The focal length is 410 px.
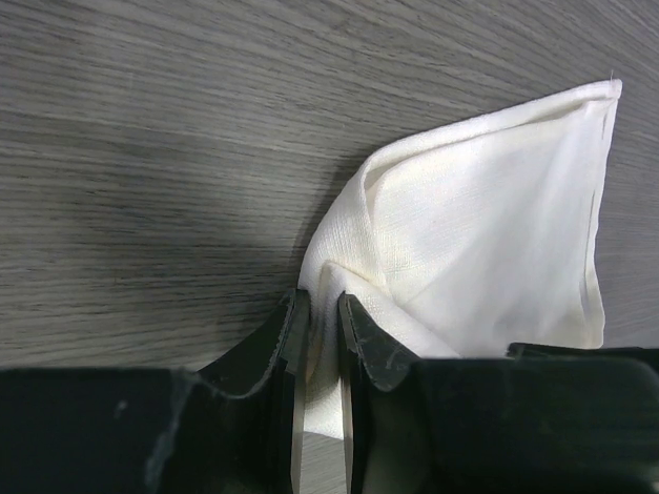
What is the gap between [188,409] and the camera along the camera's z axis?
1.29 inches

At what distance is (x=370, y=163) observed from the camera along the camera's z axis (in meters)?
0.148

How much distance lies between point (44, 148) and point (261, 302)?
77 millimetres

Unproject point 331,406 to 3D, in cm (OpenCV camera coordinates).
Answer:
(0.1, 6.1, 15.7)

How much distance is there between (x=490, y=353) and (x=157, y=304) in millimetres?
187

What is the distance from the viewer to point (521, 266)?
22.9cm

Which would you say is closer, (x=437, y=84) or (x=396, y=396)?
(x=396, y=396)

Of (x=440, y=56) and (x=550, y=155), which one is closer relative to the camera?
(x=440, y=56)

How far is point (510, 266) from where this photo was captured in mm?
223

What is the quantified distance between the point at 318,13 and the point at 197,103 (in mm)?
46

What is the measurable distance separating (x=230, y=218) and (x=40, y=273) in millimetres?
52

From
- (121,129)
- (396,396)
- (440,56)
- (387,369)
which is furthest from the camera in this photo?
(440,56)

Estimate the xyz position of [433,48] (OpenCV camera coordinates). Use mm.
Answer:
(38, -73, 151)

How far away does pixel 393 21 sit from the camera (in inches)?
5.44

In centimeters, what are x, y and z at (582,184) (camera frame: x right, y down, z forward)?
(14.7, -3.6, 23.7)

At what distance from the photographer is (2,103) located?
0.091m

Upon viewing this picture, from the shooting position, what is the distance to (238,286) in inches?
5.42

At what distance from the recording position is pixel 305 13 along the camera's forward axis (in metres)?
0.121

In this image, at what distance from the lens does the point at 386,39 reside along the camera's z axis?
0.139 metres

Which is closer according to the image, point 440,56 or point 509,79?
point 440,56

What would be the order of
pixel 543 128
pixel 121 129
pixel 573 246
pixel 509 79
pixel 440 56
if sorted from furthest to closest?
1. pixel 573 246
2. pixel 543 128
3. pixel 509 79
4. pixel 440 56
5. pixel 121 129

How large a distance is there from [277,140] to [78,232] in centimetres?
6.2

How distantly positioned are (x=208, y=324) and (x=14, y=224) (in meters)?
0.060
